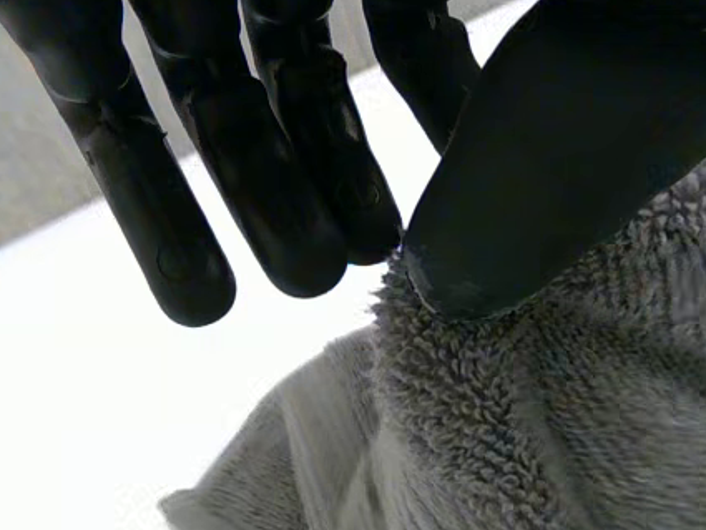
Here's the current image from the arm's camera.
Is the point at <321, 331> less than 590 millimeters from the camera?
yes
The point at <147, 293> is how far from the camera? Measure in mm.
The camera is separated from the point at <147, 293> by 458 millimeters.
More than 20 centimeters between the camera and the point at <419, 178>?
yes
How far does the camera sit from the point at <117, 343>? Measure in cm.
Looking through the camera, the point at <117, 343> is about 41.7 centimeters away.
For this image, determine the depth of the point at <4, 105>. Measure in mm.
The camera sees the point at <4, 105> at a depth of 616 millimeters.
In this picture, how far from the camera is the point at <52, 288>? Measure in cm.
Looking through the camera, the point at <52, 288> is about 52.9 centimeters away.
